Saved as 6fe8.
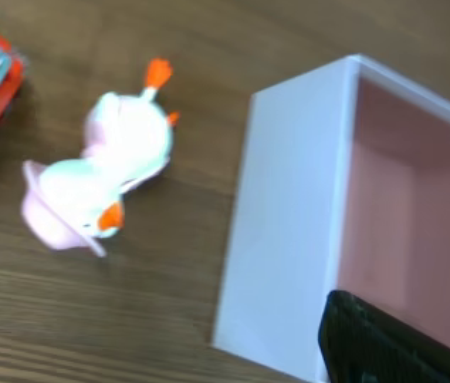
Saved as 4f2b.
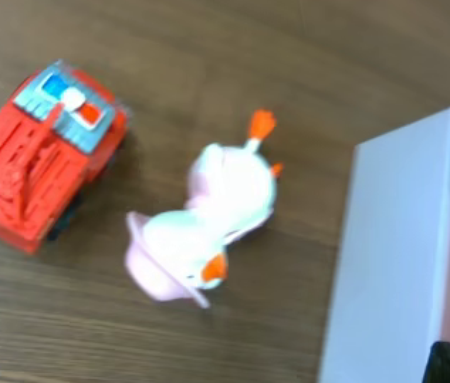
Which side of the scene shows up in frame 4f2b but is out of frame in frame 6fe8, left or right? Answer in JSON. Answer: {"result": "left"}
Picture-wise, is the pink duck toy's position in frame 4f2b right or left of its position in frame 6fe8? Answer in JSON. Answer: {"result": "right"}
